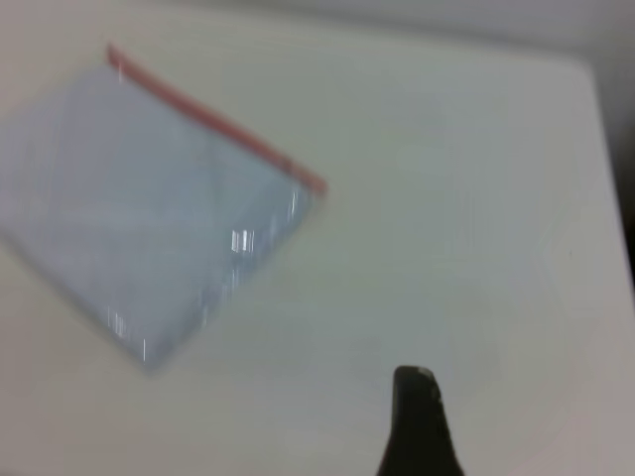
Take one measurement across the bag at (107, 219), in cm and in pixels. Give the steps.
Actual size ≈ 24.0 cm
Endpoints: (52, 282), (203, 114)
Size in the image = √((203 - 52)² + (282 - 114)²) = 226 px
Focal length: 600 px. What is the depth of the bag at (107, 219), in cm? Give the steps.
Distance from the camera = focal length · actual size / size in the image = 600 · 24.0 / 226 = 63.7 cm
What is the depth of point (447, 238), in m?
0.59
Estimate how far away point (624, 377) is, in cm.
51.8
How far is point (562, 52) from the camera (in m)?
0.75
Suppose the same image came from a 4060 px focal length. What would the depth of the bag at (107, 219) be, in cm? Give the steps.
Distance from the camera = focal length · actual size / size in the image = 4060 · 24.0 / 226 = 431.2 cm
